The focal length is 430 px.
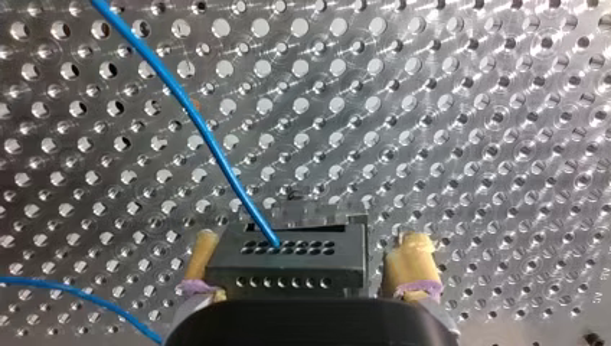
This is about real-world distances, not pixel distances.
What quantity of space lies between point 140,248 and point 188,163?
6.6 cm

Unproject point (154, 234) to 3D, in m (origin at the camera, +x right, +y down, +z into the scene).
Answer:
(-0.093, 0.030, 0.266)

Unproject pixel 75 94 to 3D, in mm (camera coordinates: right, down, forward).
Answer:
(-123, -48, 231)

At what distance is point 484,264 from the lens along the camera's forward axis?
287 millimetres

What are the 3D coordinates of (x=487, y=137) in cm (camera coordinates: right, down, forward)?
(10.4, -2.7, 25.1)

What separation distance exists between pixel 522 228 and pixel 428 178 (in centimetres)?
7.4

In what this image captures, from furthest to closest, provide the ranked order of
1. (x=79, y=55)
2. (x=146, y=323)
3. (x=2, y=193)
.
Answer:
1. (x=146, y=323)
2. (x=2, y=193)
3. (x=79, y=55)

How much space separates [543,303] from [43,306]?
338mm

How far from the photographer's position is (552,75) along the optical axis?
236mm

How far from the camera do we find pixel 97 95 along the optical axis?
23.2 centimetres

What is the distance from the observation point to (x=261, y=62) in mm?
227

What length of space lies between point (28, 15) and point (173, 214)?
0.126 meters

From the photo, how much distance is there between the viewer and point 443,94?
23.9 centimetres

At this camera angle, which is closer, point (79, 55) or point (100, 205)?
point (79, 55)

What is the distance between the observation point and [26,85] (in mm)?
228

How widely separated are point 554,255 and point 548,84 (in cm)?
11.7

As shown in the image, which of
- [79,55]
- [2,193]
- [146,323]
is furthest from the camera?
[146,323]

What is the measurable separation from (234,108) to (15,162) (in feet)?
0.418

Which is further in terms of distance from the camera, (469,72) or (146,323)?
(146,323)

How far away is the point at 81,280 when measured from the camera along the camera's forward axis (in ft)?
0.909

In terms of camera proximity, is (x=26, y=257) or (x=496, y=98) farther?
(x=26, y=257)

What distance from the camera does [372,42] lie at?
8.87 inches

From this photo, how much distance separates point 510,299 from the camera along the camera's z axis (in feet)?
0.989
